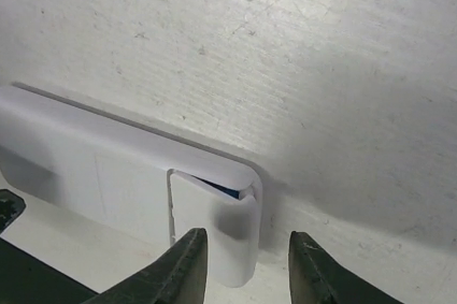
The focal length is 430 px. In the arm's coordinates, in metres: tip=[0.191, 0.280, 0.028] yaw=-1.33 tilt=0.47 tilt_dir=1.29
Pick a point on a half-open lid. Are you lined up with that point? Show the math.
Half-open lid: pixel (203, 215)
Going straight down, the gripper lands at: (261, 217)
Error right in the image ≈ -0.021 m
Error up in the image ≈ -0.003 m
Image right, in the arm's axes = (cos(yaw), sin(yaw)) = (cos(-1.33), sin(-1.33)) = (0.238, -0.971)
Image up, in the arm's axes = (-sin(yaw), cos(yaw)) = (0.971, 0.238)
Move = error right · image right + error up · image up = -0.021 · (0.238, -0.971) + (-0.003) · (0.971, 0.238) = (-0.008, 0.020) m
New position = tip + move = (0.191, 0.280) + (-0.008, 0.020) = (0.183, 0.300) m
Length of the move = √((-0.008)² + 0.020²) = 0.022 m
Lined up (within 0.02 m)? 0.022 ≥ 0.02, so no
